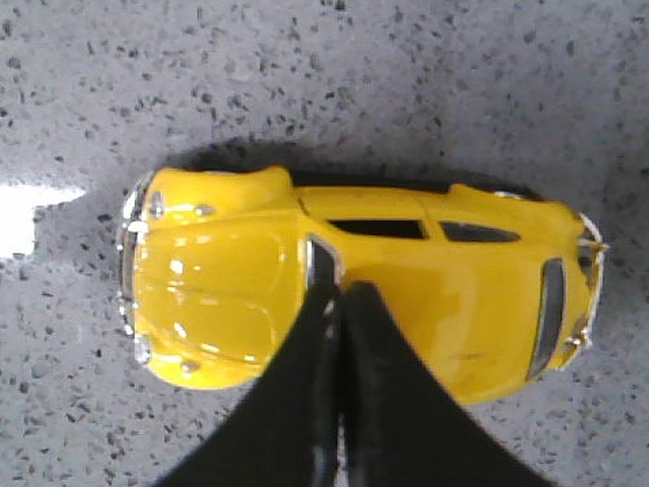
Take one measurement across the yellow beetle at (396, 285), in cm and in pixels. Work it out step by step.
Actual span: about 10.3 cm
Opposite edges: (118, 271), (598, 296)
Apparent span = sqrt((598 - 118)^2 + (296 - 271)^2) = 481 px
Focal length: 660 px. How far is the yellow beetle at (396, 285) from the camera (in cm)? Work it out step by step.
Distance from the camera = focal length * actual span / apparent span = 660 * 10.3 / 481 = 14.1 cm
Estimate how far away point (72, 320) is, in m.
0.16
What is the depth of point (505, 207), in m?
0.14
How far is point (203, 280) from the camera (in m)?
0.13
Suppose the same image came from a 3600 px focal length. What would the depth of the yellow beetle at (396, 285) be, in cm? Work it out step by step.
Distance from the camera = focal length * actual span / apparent span = 3600 * 10.3 / 481 = 77.1 cm
